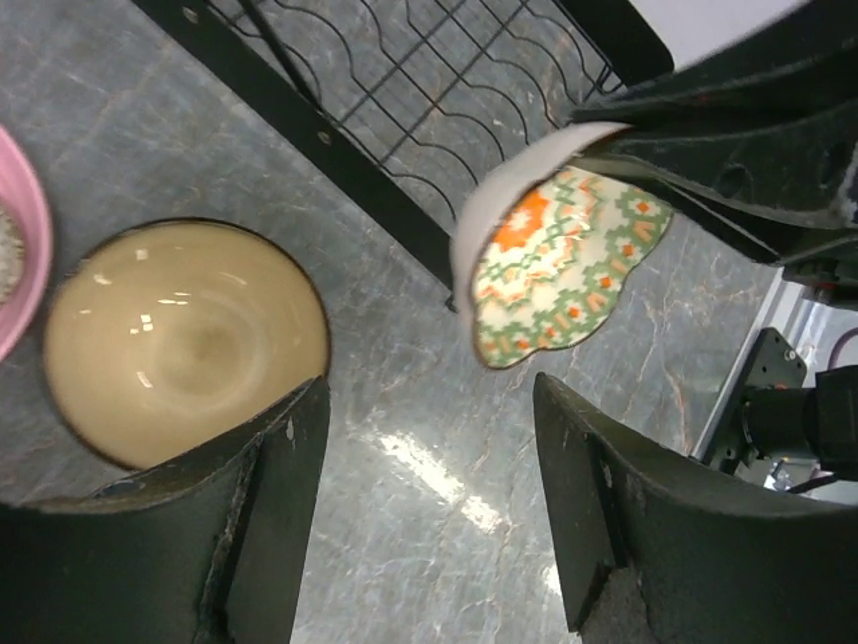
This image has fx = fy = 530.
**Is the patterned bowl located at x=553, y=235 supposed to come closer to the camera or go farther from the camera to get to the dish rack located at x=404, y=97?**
Farther

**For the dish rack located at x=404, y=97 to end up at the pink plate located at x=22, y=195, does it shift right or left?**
Left

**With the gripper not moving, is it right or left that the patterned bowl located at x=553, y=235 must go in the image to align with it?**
Left

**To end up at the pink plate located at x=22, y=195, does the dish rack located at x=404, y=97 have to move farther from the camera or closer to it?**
Closer

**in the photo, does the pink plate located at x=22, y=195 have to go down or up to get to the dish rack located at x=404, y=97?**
Up

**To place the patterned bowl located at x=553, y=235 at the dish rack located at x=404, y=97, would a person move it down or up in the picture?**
Up

